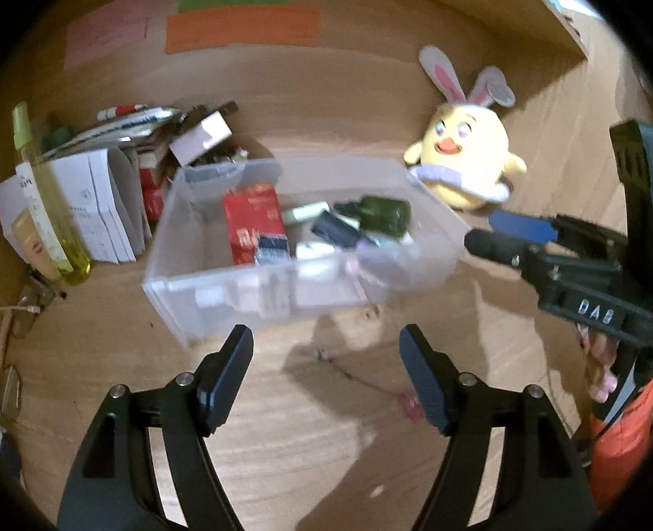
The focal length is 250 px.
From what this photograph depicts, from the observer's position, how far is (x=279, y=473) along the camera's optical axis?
0.120 metres

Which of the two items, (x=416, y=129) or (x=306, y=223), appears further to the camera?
(x=416, y=129)

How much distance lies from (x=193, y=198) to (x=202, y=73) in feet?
0.596

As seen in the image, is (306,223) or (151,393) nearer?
(151,393)

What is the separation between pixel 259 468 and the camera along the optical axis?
4.73 inches

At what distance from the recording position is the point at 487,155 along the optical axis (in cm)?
28.4

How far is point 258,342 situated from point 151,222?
0.726 feet

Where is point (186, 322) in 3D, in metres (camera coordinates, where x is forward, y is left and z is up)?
(0.155, 0.098, -0.040)

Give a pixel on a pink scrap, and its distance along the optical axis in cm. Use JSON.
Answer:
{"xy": [410, 402], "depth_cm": 16.3}

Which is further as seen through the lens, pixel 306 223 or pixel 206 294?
pixel 306 223

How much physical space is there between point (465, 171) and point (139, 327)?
42.7 cm

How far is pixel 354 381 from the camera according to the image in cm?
17.4

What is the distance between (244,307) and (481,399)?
151 mm

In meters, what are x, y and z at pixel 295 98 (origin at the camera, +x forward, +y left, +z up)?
(0.305, 0.045, 0.240)

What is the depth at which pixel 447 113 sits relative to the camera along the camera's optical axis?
0.305 metres

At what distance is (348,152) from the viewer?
394mm

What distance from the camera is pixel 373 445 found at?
0.457ft

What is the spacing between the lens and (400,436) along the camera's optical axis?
14.5 centimetres
